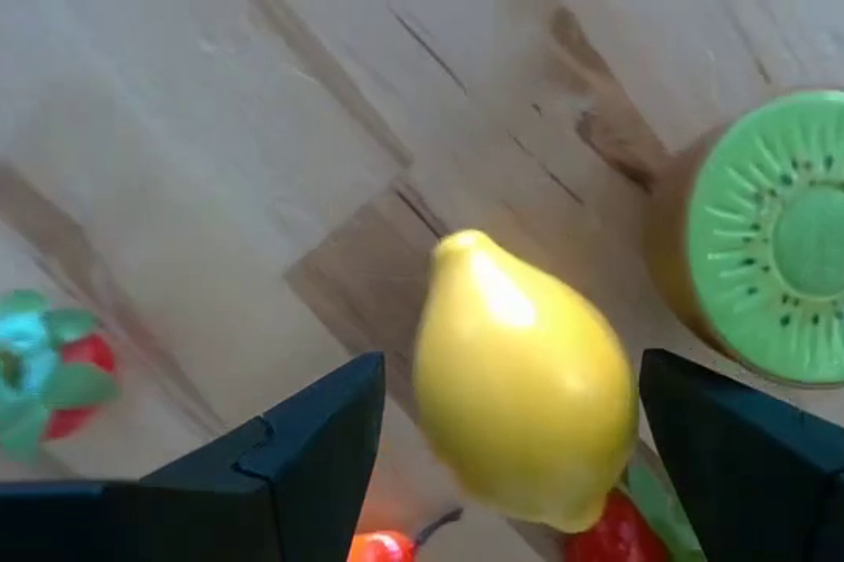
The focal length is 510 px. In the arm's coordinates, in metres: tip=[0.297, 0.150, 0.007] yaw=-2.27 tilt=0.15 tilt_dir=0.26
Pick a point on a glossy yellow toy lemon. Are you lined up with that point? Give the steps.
Glossy yellow toy lemon: at (522, 401)
Going straight down, the gripper lands at: (523, 366)
Error right in the image ≈ 0.000 m
Error up in the image ≈ 0.006 m (as if seen from straight overhead; perspective puts the point's pixel below the landing spot)
Image right, in the arm's axes = (cos(yaw), sin(yaw)) = (cos(-2.27), sin(-2.27)) = (-0.644, -0.765)
Image up, in the arm's axes = (-sin(yaw), cos(yaw)) = (0.765, -0.644)
Move = error right × image right + error up × image up = 0.000 × (-0.644, -0.765) + 0.006 × (0.765, -0.644) = (0.005, -0.004) m
New position = tip + move = (0.297, 0.150) + (0.005, -0.004) = (0.302, 0.146) m
Length of the move = √(0.005² + (-0.004)²) = 0.006 m
Lined up (within 0.02 m)? 0.006 < 0.02, so yes
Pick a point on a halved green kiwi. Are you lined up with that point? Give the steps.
Halved green kiwi: at (816, 234)
Going straight down, the gripper lands at: (523, 366)
Error right in the image ≈ 0.046 m
Error up in the image ≈ 0.032 m
Image right, in the arm's axes = (cos(yaw), sin(yaw)) = (cos(-2.27), sin(-2.27)) = (-0.644, -0.765)
Image up, in the arm's axes = (-sin(yaw), cos(yaw)) = (0.765, -0.644)
Move = error right × image right + error up × image up = 0.046 × (-0.644, -0.765) + 0.032 × (0.765, -0.644) = (-0.005, -0.056) m
New position = tip + move = (0.297, 0.150) + (-0.005, -0.056) = (0.292, 0.094) m
Length of the move = √((-0.005)² + (-0.056)²) = 0.056 m
Lined up (within 0.02 m)? 0.056 ≥ 0.02, so no
